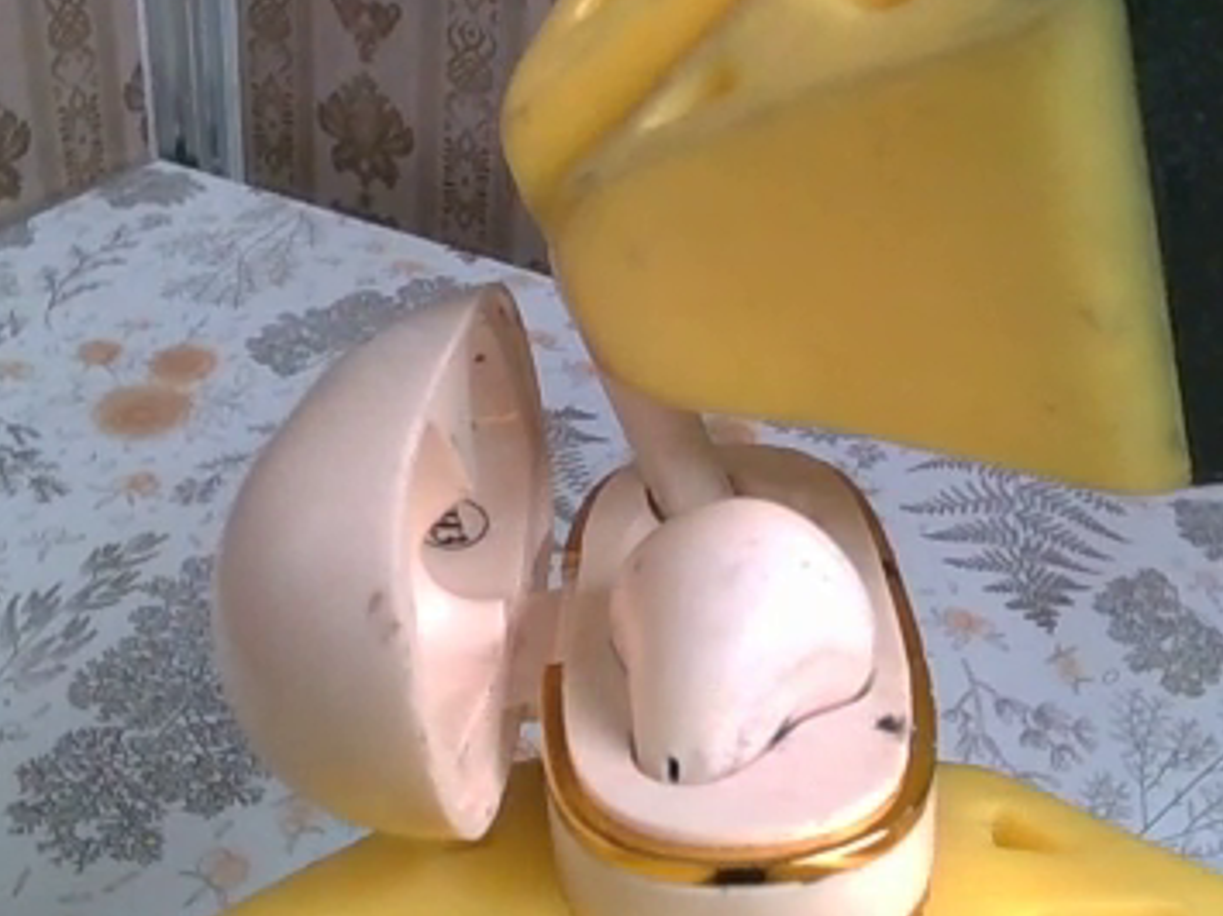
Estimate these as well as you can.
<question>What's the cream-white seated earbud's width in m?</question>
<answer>That'd be about 0.014 m.</answer>
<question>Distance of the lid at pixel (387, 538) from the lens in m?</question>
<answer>The depth is 0.065 m.</answer>
